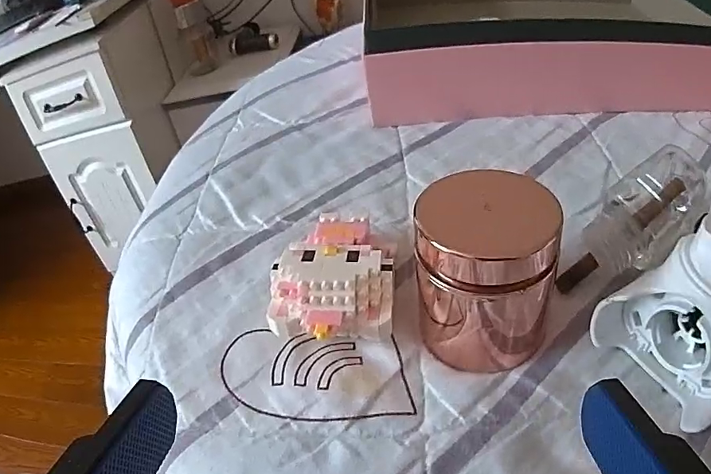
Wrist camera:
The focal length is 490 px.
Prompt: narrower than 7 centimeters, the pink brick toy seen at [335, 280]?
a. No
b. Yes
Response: b

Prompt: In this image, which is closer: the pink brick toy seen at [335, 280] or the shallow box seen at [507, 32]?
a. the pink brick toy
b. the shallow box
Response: a

